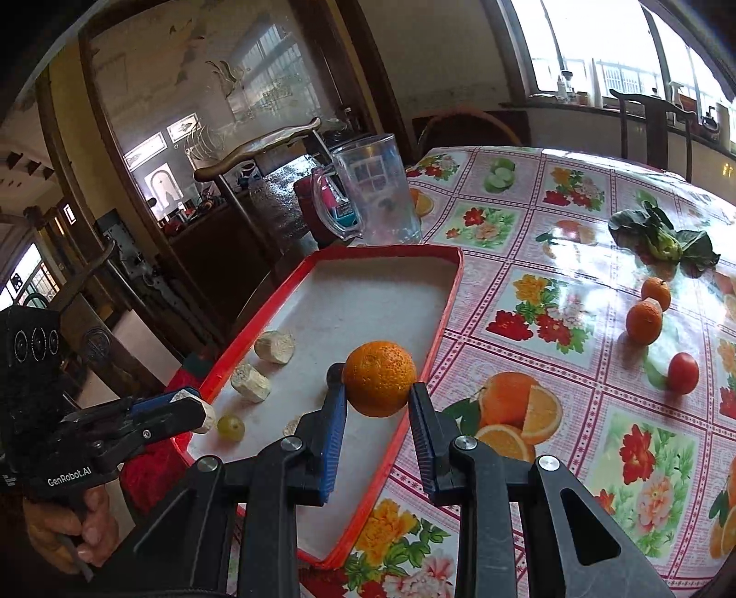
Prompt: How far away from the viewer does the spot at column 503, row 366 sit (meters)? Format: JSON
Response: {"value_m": 0.201}

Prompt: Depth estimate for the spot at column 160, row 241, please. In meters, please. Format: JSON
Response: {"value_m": 0.870}

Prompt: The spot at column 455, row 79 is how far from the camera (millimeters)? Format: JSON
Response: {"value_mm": 1187}

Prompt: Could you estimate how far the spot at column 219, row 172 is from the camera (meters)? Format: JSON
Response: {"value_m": 0.575}

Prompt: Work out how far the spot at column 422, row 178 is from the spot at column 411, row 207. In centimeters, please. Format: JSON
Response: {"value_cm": 13.1}

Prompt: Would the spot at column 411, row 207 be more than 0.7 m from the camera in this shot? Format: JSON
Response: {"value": false}

